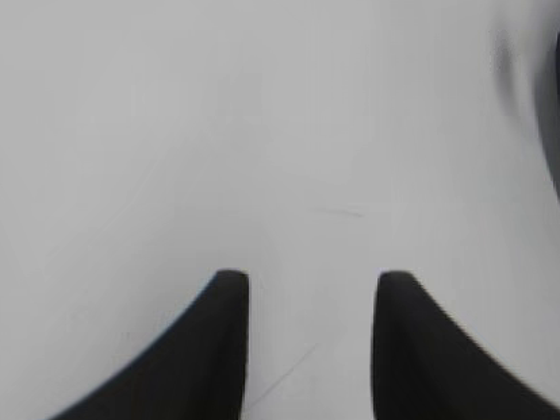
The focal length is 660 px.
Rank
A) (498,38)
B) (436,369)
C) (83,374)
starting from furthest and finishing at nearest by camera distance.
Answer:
(498,38) → (83,374) → (436,369)

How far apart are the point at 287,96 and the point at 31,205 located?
0.184 m

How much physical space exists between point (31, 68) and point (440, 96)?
0.294 metres

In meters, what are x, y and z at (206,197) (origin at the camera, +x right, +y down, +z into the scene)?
(-0.046, -0.008, 0.422)

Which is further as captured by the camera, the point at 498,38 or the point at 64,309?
the point at 498,38

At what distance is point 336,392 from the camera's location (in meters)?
0.358

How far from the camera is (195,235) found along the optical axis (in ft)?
1.334

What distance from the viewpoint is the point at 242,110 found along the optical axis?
18.25 inches

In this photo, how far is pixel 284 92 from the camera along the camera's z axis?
47.5 cm

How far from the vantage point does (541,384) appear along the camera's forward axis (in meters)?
0.365

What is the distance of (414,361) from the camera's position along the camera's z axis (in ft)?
0.300

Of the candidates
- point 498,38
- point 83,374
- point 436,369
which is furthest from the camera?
point 498,38

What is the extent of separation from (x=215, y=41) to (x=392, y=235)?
0.679ft

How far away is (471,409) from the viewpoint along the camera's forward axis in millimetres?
76

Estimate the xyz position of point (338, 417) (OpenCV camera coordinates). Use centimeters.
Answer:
(3.0, 10.6, 35.1)

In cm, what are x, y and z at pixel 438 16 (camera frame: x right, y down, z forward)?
(12.9, -15.7, 52.7)

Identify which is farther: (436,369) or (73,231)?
(73,231)

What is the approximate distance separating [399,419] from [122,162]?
0.360m

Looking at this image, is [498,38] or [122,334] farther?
[498,38]

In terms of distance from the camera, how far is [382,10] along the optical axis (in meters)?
0.529

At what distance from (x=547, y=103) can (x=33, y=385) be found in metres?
0.382

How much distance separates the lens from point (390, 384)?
0.349 ft

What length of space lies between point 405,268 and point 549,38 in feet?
0.823
